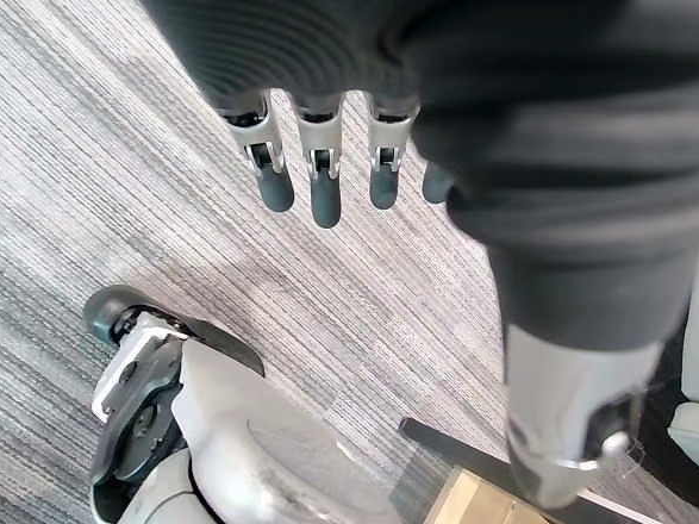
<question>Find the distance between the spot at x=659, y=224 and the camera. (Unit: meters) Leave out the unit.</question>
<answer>0.052</answer>
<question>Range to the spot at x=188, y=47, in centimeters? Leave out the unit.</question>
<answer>6.4</answer>
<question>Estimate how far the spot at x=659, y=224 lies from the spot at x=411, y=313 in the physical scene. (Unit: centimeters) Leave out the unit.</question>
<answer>52.7</answer>
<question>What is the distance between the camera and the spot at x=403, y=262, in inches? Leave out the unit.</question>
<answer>22.5</answer>
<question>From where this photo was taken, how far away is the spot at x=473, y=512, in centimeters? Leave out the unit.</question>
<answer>38.7</answer>
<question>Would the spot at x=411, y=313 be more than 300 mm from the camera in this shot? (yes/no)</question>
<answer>Yes.</answer>
